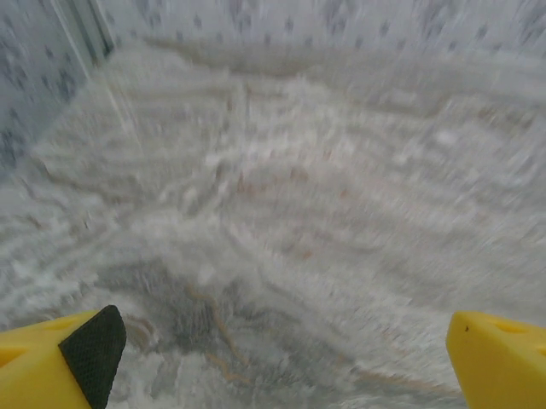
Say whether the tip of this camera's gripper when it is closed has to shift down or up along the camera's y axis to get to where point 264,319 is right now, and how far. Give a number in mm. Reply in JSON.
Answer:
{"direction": "down", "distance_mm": 33}

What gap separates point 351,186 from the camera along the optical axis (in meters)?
0.26

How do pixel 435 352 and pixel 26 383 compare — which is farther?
pixel 435 352

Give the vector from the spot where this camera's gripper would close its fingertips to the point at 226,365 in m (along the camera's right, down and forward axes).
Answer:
(-0.029, 0.053, 0.089)

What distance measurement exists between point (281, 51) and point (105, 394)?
395 mm

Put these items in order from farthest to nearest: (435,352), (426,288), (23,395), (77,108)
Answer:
(77,108) → (426,288) → (435,352) → (23,395)

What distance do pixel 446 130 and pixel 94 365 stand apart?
0.32 metres

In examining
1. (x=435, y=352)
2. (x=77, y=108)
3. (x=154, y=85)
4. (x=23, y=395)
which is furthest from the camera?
(x=154, y=85)

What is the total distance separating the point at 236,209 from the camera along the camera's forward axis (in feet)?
0.82

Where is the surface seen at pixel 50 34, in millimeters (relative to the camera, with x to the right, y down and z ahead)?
(-255, -192, 372)

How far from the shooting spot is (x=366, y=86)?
353 mm

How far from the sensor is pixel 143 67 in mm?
380

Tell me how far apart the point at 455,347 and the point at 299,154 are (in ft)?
0.71

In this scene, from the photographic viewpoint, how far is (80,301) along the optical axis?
0.20 meters

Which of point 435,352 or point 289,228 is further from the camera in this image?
point 289,228

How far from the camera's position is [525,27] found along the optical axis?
389mm

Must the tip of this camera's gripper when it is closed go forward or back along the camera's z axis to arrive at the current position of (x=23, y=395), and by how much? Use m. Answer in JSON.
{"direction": "back", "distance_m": 0.032}

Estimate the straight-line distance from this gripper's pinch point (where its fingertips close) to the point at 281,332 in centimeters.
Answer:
10.7

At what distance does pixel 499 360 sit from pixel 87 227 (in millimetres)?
251

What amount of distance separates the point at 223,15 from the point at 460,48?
0.29 meters

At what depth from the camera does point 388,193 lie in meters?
0.26

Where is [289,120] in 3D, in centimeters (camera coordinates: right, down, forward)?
(1.2, -8.0, 31.7)

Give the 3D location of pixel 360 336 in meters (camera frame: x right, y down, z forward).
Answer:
(0.048, 0.076, 0.191)

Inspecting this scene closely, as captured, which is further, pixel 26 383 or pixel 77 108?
pixel 77 108

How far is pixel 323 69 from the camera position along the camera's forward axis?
0.38 m

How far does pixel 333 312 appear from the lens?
20.0cm
